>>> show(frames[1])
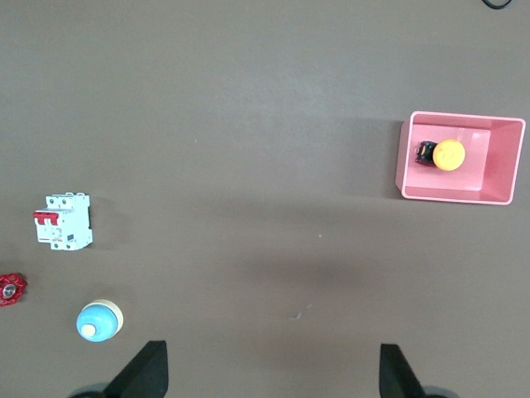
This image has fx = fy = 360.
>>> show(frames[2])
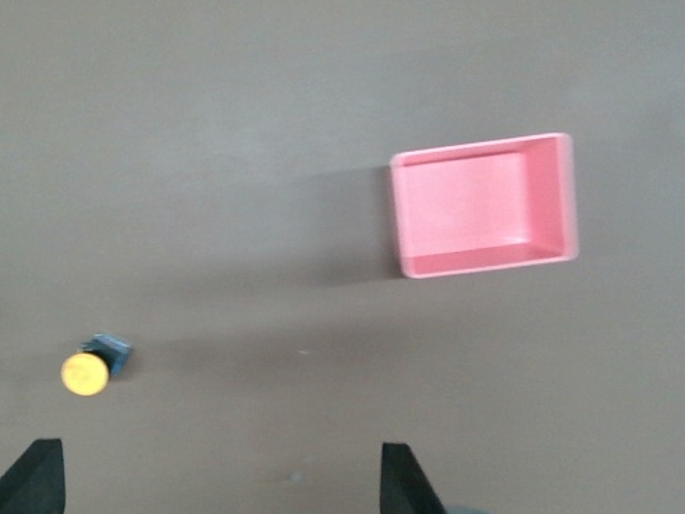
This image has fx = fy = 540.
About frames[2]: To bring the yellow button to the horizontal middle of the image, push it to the right.
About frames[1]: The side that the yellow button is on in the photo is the right.
